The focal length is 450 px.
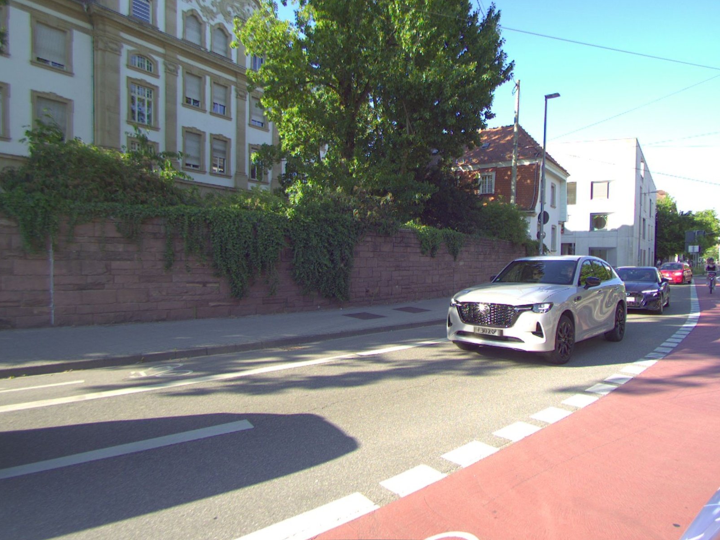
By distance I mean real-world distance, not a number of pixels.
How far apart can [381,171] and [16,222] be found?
460 inches

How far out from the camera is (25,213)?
880 centimetres

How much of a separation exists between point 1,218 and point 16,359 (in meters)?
3.56

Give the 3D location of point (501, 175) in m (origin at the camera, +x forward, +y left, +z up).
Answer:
(30.43, -9.78, 6.26)

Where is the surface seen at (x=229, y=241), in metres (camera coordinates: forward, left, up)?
(10.65, 3.06, 0.64)

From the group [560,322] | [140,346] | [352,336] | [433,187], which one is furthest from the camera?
[433,187]

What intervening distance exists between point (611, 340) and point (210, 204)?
934cm

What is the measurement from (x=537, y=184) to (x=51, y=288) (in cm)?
2713

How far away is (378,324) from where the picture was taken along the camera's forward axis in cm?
1030

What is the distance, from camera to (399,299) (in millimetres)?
14897

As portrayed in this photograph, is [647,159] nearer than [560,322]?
No

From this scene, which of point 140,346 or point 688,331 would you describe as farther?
point 688,331

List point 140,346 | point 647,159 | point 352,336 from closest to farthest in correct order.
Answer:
point 140,346, point 352,336, point 647,159

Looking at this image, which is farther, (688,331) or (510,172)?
(510,172)

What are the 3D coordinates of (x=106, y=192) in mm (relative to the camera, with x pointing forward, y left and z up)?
(9823, 5453, 1601)

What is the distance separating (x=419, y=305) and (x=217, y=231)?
6.33m

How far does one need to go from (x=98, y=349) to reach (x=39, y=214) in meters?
3.40

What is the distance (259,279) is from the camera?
11408mm

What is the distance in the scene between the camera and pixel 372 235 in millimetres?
13803

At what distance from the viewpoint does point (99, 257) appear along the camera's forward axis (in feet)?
31.3

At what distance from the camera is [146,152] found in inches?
471

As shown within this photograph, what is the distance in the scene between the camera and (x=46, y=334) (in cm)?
840

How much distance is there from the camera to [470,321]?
7.30 metres
